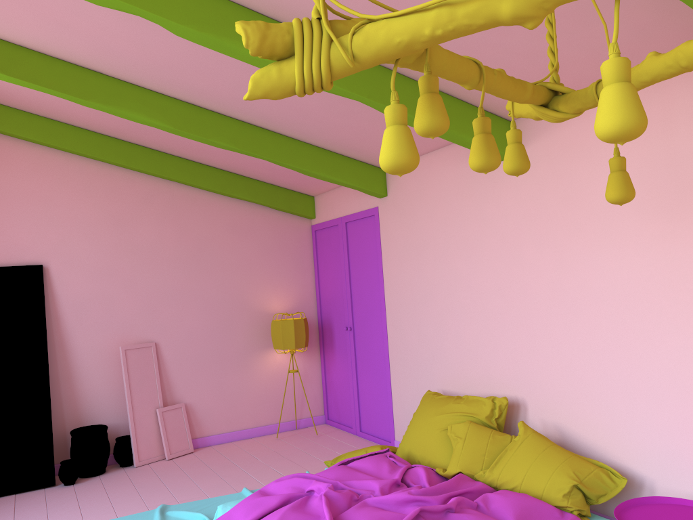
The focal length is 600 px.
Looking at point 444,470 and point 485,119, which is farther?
point 444,470

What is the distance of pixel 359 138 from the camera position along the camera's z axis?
17.9 feet

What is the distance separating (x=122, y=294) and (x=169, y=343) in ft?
2.53

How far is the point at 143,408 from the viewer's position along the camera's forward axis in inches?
258

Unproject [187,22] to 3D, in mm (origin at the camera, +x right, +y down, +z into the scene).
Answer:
(-917, -1404, 3452)

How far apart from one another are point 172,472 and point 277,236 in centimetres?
304

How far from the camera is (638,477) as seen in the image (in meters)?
3.79

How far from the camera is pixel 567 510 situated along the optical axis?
369 cm

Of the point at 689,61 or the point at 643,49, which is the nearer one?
the point at 689,61

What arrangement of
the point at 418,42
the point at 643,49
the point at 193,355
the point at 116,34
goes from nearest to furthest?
the point at 418,42 < the point at 643,49 < the point at 116,34 < the point at 193,355

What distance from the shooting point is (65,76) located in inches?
190

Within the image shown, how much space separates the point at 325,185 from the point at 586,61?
391 centimetres

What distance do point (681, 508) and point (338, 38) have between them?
125 inches

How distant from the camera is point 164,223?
6.95m

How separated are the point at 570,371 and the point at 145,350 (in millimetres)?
4551

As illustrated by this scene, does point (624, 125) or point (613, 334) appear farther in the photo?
point (613, 334)

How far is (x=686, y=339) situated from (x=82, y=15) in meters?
4.34

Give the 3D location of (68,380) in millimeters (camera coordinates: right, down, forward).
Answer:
(-2961, 1211, 6380)

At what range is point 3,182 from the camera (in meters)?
6.21

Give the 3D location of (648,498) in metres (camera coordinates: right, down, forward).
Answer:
(1.70, 1.30, 3.38)

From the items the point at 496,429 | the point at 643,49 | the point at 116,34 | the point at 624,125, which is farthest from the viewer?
the point at 496,429

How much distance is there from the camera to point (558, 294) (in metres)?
4.28

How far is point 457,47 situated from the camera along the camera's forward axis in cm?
370
